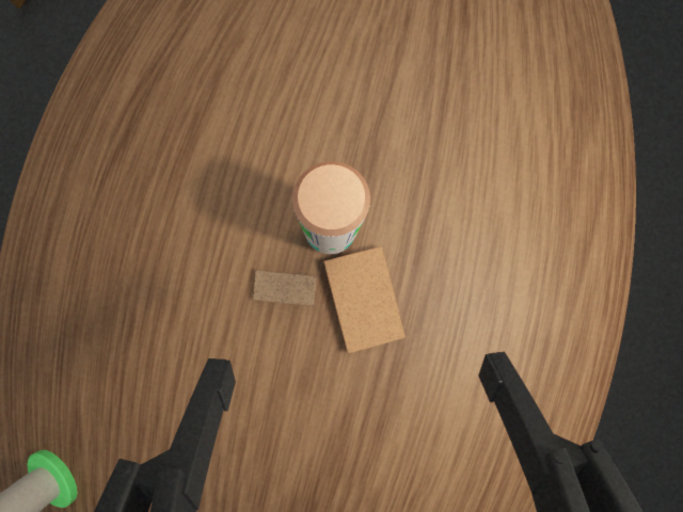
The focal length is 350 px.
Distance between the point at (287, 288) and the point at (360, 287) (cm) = 7 cm
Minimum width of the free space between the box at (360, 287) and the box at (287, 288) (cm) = 1 cm
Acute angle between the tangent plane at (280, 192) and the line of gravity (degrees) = 90 deg
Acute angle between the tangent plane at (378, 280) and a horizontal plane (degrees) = 0 deg
